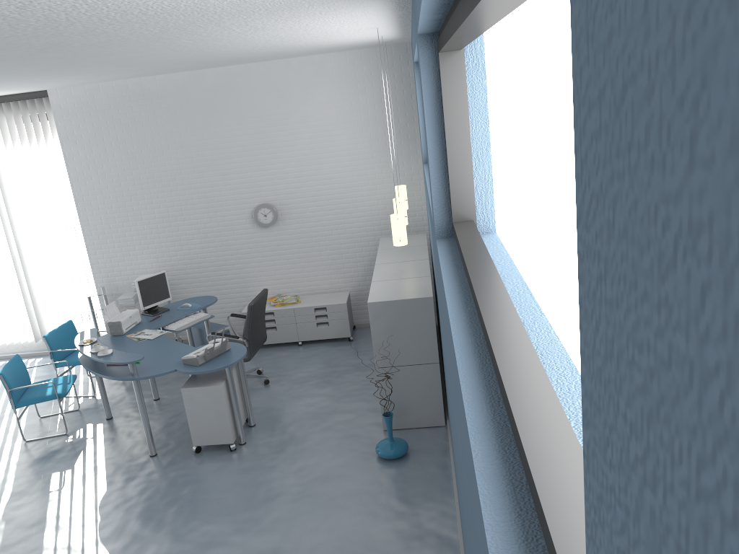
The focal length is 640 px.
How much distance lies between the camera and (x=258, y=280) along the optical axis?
7.79 m

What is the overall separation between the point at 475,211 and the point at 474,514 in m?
1.85

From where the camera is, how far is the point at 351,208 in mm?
7462

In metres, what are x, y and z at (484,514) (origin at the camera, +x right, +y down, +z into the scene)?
(0.20, 0.42, 1.13)

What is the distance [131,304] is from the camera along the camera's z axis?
757cm

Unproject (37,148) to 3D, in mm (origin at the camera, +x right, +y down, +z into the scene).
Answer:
(-3973, -1540, 7651)

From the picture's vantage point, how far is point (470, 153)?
3050 mm

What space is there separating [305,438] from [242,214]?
3.16m

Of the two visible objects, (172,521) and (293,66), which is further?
(293,66)

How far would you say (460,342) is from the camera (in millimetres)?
1892

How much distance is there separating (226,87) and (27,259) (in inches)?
135

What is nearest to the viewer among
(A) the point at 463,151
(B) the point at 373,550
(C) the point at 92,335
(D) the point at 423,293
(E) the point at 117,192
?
(A) the point at 463,151

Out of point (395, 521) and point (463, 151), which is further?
point (395, 521)

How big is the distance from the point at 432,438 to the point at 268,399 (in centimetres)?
182

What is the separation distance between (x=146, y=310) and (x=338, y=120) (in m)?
2.96

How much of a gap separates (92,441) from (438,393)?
319cm

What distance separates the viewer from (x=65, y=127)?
291 inches

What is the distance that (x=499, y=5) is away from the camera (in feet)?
4.14

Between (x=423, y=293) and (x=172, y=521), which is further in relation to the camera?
(x=423, y=293)

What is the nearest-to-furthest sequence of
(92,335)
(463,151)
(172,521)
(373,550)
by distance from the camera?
(463,151)
(373,550)
(172,521)
(92,335)

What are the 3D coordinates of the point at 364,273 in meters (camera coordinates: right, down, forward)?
(-0.06, -0.04, 7.68)

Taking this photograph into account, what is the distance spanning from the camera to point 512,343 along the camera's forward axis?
5.27 ft

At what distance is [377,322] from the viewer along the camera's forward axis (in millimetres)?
5120
